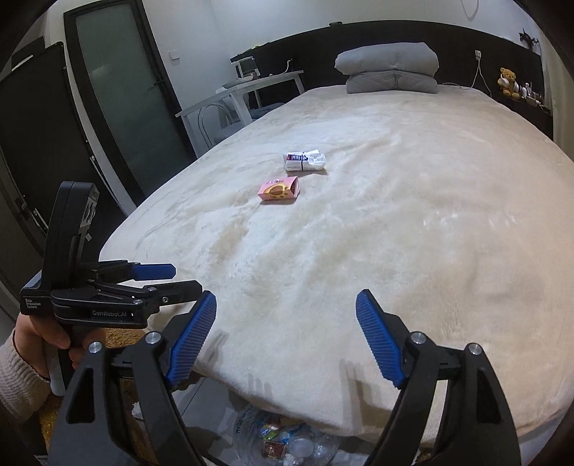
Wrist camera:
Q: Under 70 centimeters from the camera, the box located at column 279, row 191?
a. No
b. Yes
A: b
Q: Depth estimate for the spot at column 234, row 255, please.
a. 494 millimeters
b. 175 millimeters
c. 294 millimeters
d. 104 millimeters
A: c
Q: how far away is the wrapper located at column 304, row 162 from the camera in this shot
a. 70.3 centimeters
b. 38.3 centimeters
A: b
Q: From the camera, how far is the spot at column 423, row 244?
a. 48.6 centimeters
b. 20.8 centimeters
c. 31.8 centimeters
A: b
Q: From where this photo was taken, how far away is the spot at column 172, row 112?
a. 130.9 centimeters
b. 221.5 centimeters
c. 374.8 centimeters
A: a
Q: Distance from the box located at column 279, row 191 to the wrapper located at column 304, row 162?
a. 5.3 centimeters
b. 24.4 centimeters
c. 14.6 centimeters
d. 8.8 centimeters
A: d
